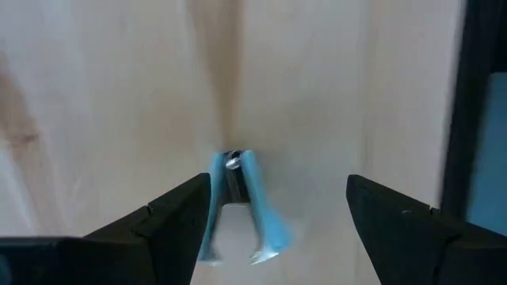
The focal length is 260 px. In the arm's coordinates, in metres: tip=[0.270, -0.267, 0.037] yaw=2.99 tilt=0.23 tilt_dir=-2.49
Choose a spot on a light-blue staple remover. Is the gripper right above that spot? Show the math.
Light-blue staple remover: at (261, 208)
Where the gripper would land: (266, 171)
Error right in the image ≈ -0.006 m
Error up in the image ≈ -0.014 m
Image right, in the arm's axes = (cos(yaw), sin(yaw)) = (cos(2.99), sin(2.99)) = (-0.989, 0.151)
Image up, in the arm's axes = (-sin(yaw), cos(yaw)) = (-0.151, -0.989)
Move = error right · image right + error up · image up = -0.006 · (-0.989, 0.151) + (-0.014) · (-0.151, -0.989) = (0.008, 0.013) m
New position = tip + move = (0.270, -0.267) + (0.008, 0.013) = (0.278, -0.254) m
Distance to move = √(0.008² + 0.013²) = 0.015 m
Lined up (within 0.02 m)? 0.015 < 0.02, so yes
